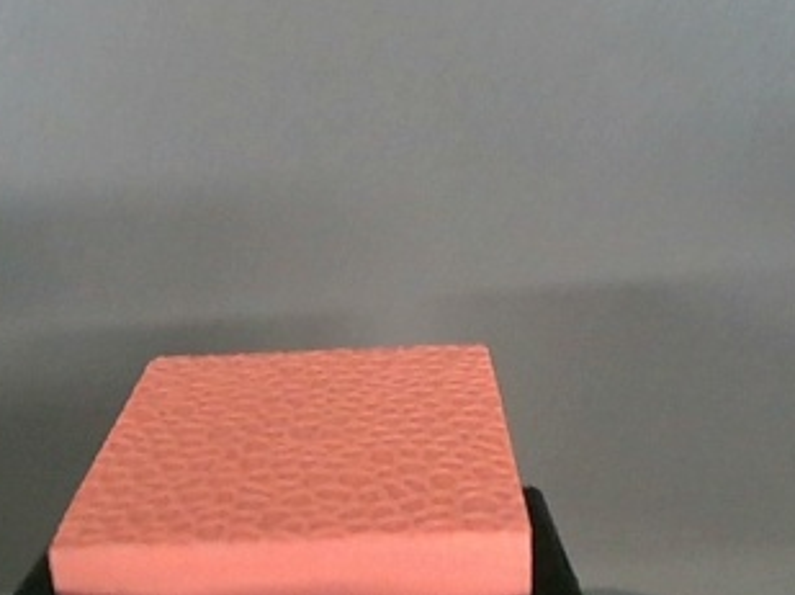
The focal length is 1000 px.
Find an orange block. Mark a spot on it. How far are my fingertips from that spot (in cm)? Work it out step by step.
Where the fingertips would meet: pixel (313, 526), depth ≈ 16.4 cm
Orange block: pixel (289, 557), depth ≈ 12.2 cm
Ahead = object depth - fingertip depth = 12.2 - 16.4 = -4.2 cm
Right of the fingertips ≈ 0.0 cm
Down from the fingertips ≈ -1.1 cm
Distance = sqrt(ahead^2 + right^2 + down^2) = sqrt((-4.2)^2 + 0.0^2 + (-1.1)^2) = 4.3 cm
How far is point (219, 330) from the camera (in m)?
0.281
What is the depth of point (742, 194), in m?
0.273
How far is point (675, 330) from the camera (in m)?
0.277
